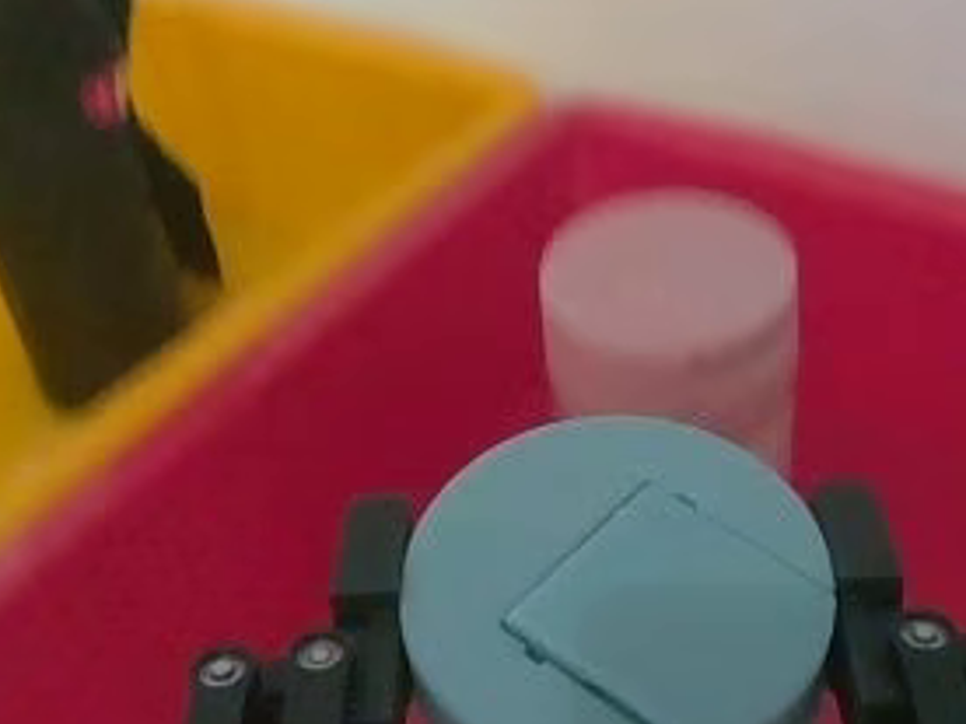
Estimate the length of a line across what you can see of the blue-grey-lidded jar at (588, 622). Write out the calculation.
Real size ≈ 4.7 cm
Opposite edges: (404, 634), (830, 607)
Apparent size = √((830 - 404)² + (634 - 607)²) = 427 px
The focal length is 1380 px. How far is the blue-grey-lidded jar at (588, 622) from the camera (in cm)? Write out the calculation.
Distance from the camera = focal length · real size / apparent size = 1380 · 4.7 / 427 = 15.2 cm
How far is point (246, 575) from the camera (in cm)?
27.9
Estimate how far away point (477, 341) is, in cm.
32.7
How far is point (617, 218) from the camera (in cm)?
27.6
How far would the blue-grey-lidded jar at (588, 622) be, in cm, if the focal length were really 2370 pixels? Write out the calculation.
Distance from the camera = focal length · real size / apparent size = 2370 · 4.7 / 427 = 26.1 cm
